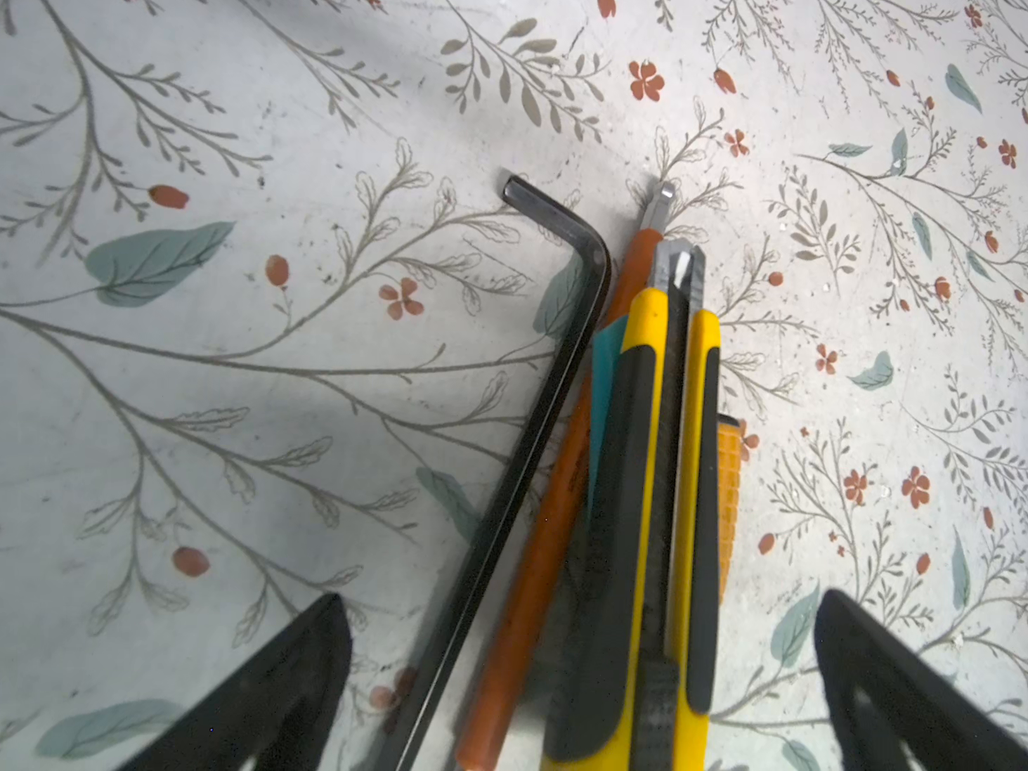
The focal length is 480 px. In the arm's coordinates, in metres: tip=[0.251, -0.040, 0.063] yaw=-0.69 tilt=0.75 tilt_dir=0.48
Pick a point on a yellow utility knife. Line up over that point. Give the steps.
Yellow utility knife: pixel (633, 696)
Going straight down, the gripper lands at: (518, 569)
Gap right in the picture ≈ 0.019 m
Gap up in the picture ≈ -0.020 m
Picture right, in the arm's axes = (cos(yaw), sin(yaw)) = (cos(-0.69), sin(-0.69)) = (0.771, -0.637)
Picture up, in the arm's axes = (-sin(yaw), cos(yaw)) = (0.637, 0.771)
Move = gap right * picture right + gap up * picture up = 0.019 * (0.771, -0.637) + (-0.020) * (0.637, 0.771) = (0.002, -0.028) m
Goal = tip + move = (0.251, -0.040) + (0.002, -0.028) = (0.253, -0.068) m
Length of the move = sqrt(0.002^2 + (-0.028)^2) = 0.028 m
Lined up to begin with (within 0.02 m)? 0.028 >= 0.02, so no
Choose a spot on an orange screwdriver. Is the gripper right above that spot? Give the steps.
Orange screwdriver: pixel (549, 540)
Going straight down, the gripper lands at: (518, 569)
Gap right in the picture ≈ 0.009 m
Gap up in the picture ≈ 0.008 m
Picture right, in the arm's axes = (cos(yaw), sin(yaw)) = (cos(-0.69), sin(-0.69)) = (0.771, -0.637)
Picture up, in the arm's axes = (-sin(yaw), cos(yaw)) = (0.637, 0.771)
Move = gap right * picture right + gap up * picture up = 0.009 * (0.771, -0.637) + 0.008 * (0.637, 0.771) = (0.012, 0.000) m
Goal = tip + move = (0.251, -0.040) + (0.012, 0.000) = (0.263, -0.040) m
Length of the move = sqrt(0.012^2 + 0.000^2) = 0.012 m
Lined up (within 0.02 m)? 0.012 < 0.02, so yes
